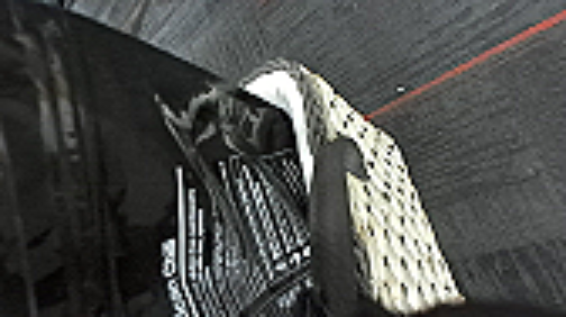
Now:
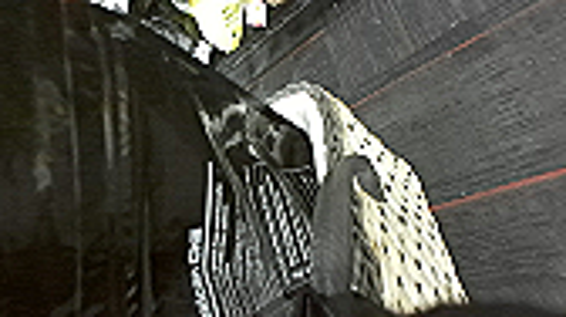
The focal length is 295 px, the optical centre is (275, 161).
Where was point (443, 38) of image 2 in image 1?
out of view
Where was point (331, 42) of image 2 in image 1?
out of view
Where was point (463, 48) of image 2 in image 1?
out of view
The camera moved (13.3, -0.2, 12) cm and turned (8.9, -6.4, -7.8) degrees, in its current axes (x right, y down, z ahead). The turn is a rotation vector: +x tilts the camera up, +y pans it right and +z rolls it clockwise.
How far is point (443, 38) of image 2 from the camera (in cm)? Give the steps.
In image 1: out of view, so can't triangulate
Depth by eye ~ 68.2 cm
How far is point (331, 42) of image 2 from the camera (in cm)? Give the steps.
In image 1: out of view, so can't triangulate
Depth by eye ~ 89.5 cm
